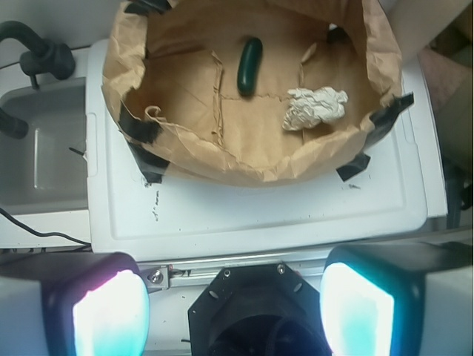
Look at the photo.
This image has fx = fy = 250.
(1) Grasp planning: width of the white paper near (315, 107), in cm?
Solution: about 3.4 cm
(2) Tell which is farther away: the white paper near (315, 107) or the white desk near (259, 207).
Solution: the white desk
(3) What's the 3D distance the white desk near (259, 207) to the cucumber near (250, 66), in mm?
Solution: about 166 mm
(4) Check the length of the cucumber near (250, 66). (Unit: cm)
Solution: about 7.3 cm
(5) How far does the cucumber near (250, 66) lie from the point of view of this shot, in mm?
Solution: about 285 mm
